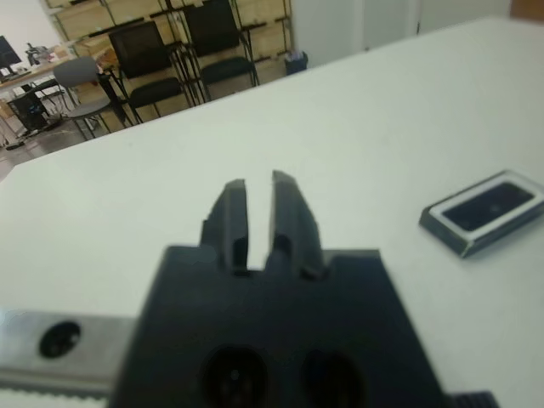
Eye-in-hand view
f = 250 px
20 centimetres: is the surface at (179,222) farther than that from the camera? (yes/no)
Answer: Yes.
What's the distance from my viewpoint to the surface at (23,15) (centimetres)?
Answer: 255.8 centimetres.
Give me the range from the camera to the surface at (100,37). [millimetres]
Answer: 2081 millimetres.
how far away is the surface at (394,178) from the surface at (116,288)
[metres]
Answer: 0.339 metres.
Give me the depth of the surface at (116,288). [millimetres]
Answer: 265 millimetres.
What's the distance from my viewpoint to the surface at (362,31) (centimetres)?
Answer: 240.8 centimetres.
